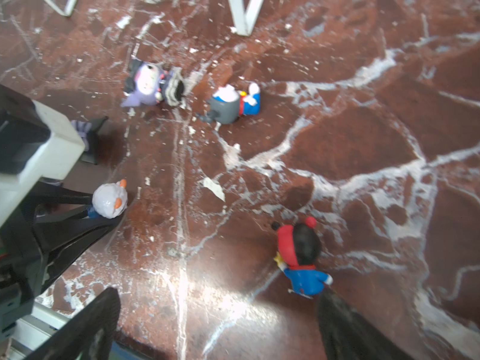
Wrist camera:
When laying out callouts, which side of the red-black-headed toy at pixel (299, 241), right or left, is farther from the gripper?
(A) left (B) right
B
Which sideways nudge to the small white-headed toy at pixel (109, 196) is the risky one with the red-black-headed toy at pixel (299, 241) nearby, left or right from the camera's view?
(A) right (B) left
A
